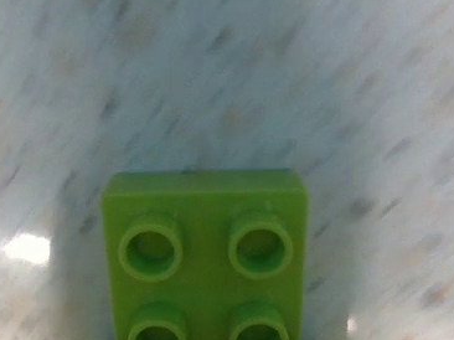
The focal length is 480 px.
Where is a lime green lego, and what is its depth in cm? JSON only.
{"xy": [207, 246], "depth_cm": 7.6}
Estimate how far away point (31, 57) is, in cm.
7.5
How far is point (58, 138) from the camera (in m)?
0.079
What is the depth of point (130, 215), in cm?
7.4
